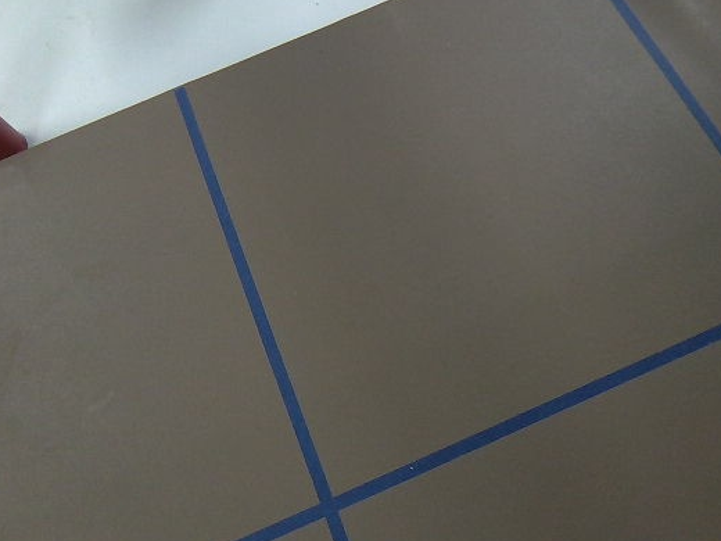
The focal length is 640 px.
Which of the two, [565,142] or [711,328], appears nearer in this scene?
[711,328]

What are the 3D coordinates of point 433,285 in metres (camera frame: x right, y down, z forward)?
(0.058, 0.012, 0.515)

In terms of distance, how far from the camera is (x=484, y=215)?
1.733 feet

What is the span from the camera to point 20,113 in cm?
75.3

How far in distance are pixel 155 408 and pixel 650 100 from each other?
0.481 m

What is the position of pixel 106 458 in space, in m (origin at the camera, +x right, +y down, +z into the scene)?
(-0.196, 0.145, 0.504)

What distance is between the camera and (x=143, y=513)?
1.594ft

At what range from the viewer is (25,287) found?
56.2 cm

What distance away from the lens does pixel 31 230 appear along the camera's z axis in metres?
0.580

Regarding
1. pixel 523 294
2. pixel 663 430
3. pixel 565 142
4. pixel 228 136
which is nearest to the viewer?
pixel 663 430

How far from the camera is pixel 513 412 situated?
0.474m

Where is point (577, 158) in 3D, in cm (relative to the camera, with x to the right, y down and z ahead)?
(18.2, -9.3, 53.4)

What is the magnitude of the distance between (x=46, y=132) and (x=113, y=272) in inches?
11.01

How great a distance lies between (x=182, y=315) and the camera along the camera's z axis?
53.4 centimetres

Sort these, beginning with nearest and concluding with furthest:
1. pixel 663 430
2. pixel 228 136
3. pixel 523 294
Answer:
pixel 663 430 < pixel 523 294 < pixel 228 136

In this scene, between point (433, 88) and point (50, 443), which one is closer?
point (50, 443)

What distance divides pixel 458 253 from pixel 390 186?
0.274 ft

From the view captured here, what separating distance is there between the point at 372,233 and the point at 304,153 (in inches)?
3.91

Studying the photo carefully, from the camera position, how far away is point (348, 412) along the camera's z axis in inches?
19.29

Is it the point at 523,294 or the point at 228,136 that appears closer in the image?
the point at 523,294

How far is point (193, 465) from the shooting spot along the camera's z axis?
0.492m

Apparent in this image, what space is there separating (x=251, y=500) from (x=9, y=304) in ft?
0.890

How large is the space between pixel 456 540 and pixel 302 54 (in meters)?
0.437
